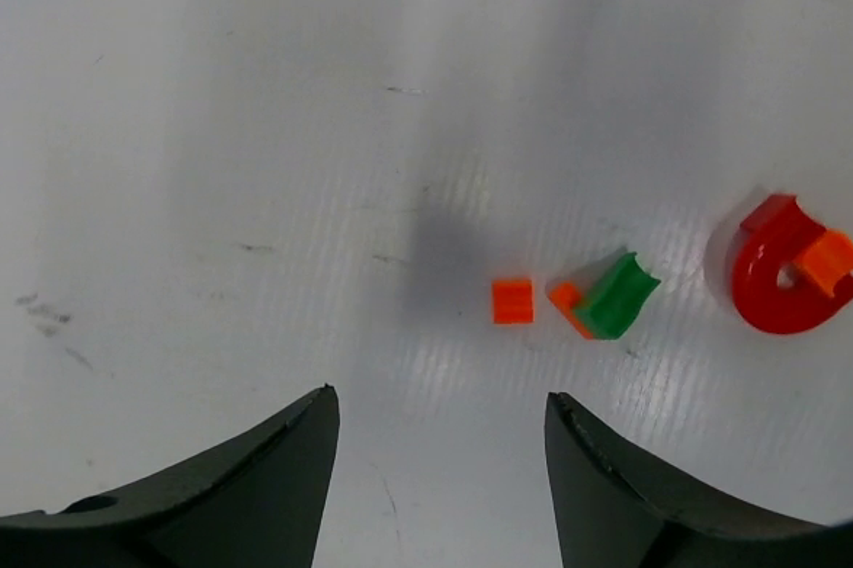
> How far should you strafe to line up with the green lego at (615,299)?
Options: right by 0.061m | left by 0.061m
right by 0.061m
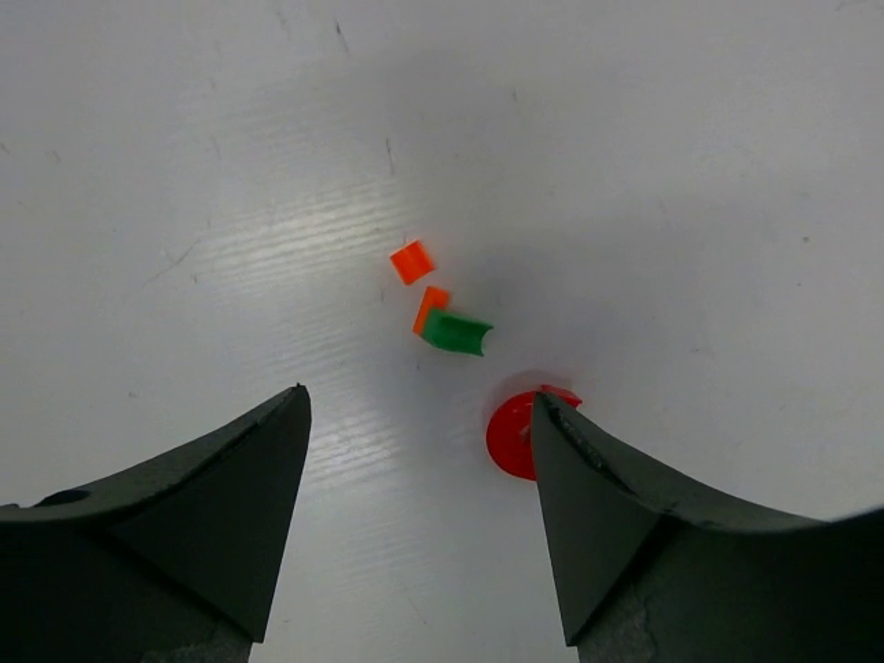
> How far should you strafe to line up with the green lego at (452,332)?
right by 0.010m
